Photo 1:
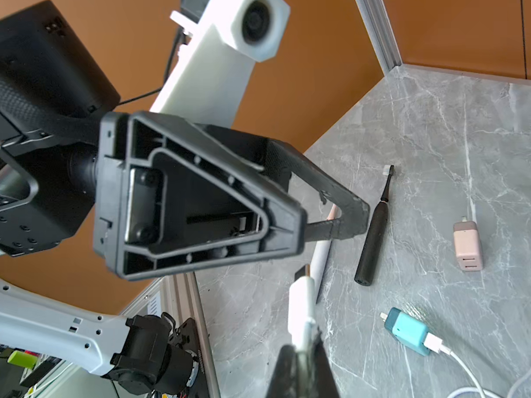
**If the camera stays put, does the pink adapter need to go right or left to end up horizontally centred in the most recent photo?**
left

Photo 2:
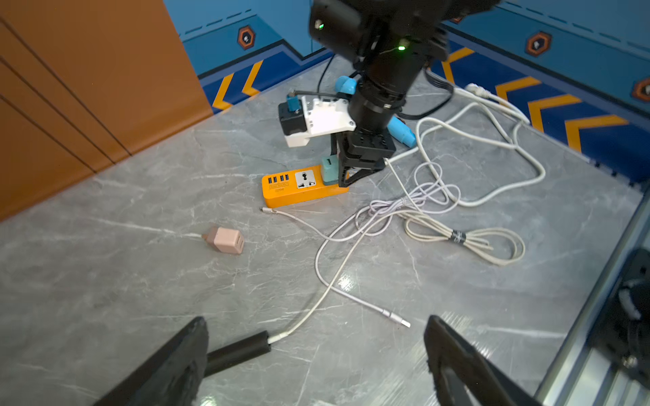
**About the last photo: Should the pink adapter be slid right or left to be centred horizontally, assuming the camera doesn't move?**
right

